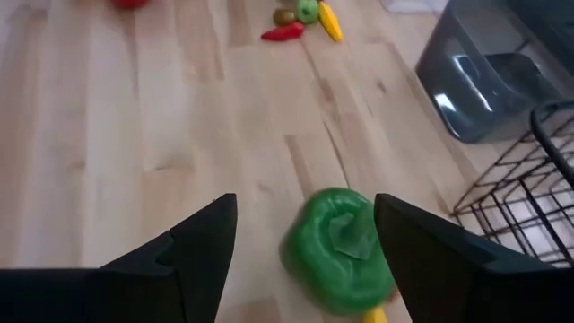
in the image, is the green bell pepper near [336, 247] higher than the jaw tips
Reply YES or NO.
NO
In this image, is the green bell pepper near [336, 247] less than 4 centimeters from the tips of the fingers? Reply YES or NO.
NO
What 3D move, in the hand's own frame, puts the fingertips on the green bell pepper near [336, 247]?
1.9 centimeters to the right, 5.2 centimeters down, 4.5 centimeters forward
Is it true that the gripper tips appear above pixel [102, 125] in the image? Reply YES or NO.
NO
